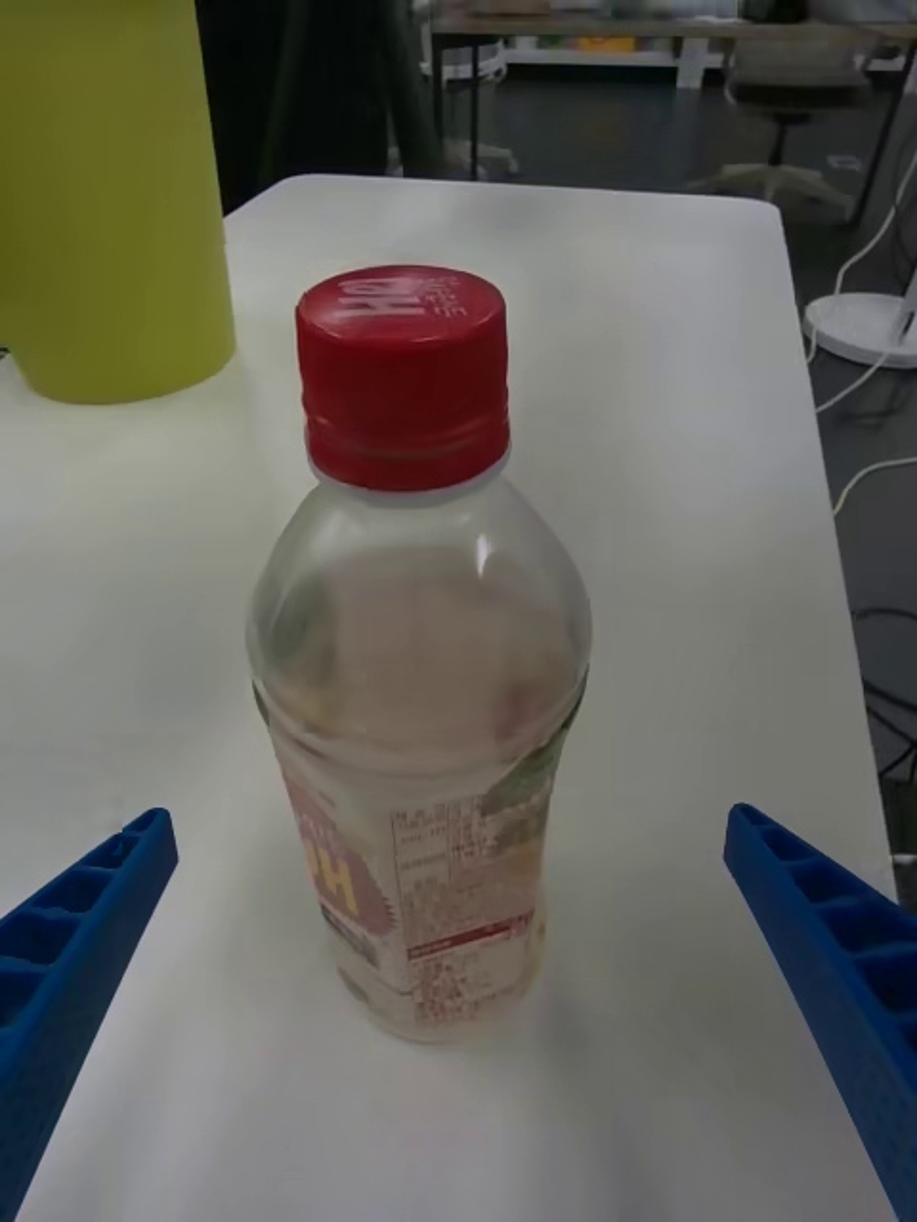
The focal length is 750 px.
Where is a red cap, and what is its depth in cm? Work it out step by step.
Pixel: (386, 379)
Edge pixels: (302, 381), (504, 375)
Apparent size = √((504 - 302)² + (381 - 375)²) = 202 px
Physical size ≈ 2.8 cm
Distance from the camera = focal length · physical size / apparent size = 750 · 2.8 / 202 = 10.4 cm
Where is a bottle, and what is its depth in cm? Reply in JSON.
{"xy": [419, 669], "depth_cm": 12.0}
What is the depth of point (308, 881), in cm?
26.6
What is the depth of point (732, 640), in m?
0.35
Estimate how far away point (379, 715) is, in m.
0.12
